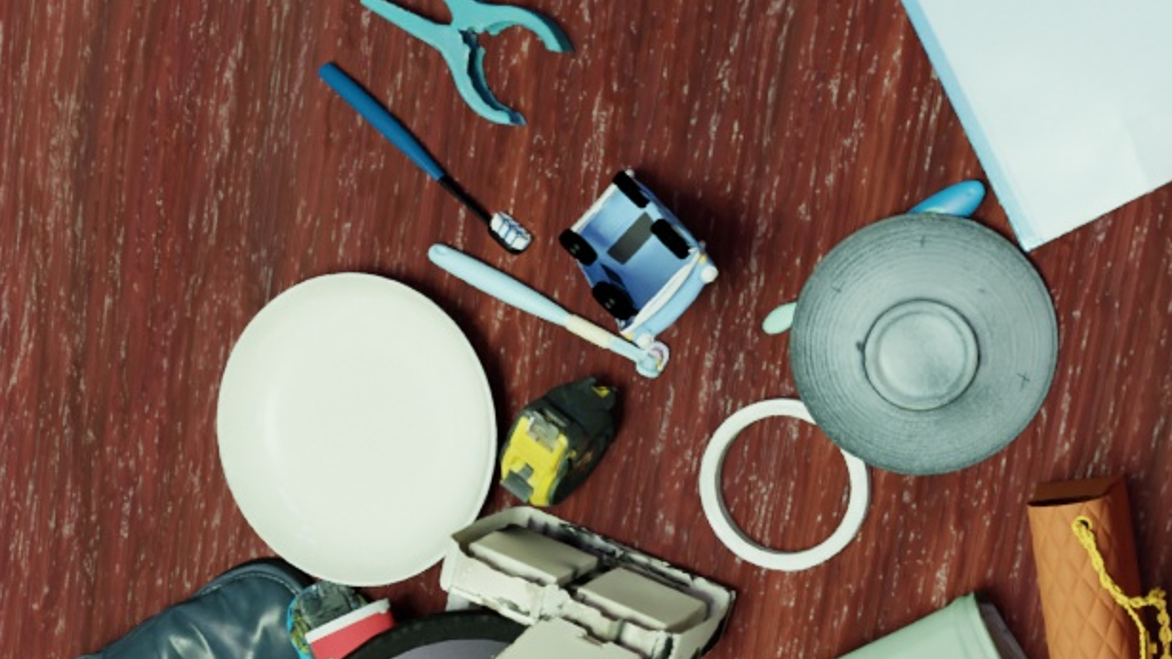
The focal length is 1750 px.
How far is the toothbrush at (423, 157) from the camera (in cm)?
100.8
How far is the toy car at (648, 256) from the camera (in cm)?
90.7
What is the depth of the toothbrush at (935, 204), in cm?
91.9
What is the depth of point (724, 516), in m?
0.942
